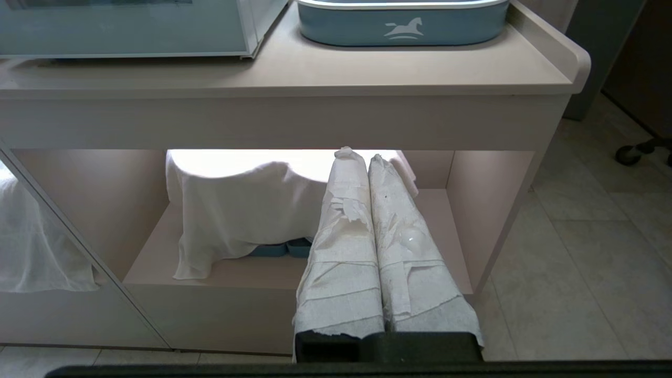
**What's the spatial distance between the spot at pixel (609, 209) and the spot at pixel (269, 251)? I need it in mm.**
1449 millimetres

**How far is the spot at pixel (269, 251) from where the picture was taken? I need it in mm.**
827 millimetres

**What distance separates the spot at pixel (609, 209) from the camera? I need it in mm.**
1431 millimetres

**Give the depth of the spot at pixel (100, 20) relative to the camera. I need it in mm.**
451 millimetres

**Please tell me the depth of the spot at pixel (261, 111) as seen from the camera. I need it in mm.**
469 millimetres

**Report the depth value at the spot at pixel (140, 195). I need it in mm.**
858 millimetres

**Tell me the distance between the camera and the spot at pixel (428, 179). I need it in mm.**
1010 millimetres

